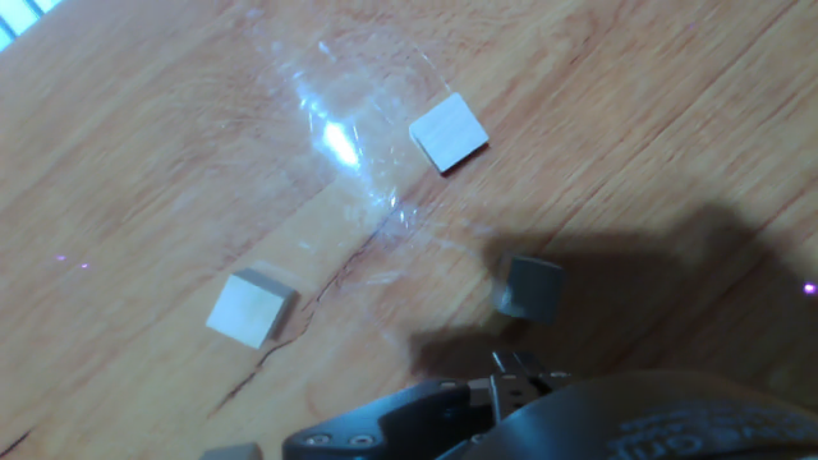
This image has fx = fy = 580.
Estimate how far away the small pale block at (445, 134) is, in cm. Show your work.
Actual size ≈ 3.0 cm
Edge pixels: (424, 150), (473, 115)
Size in the image = √((473 - 424)² + (150 - 115)²) = 60 px
Depth = focal length · actual size / size in the image = 580 · 3.0 / 60 = 29.0 cm
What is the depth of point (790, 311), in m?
0.331
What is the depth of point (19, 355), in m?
0.326
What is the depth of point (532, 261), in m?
0.301
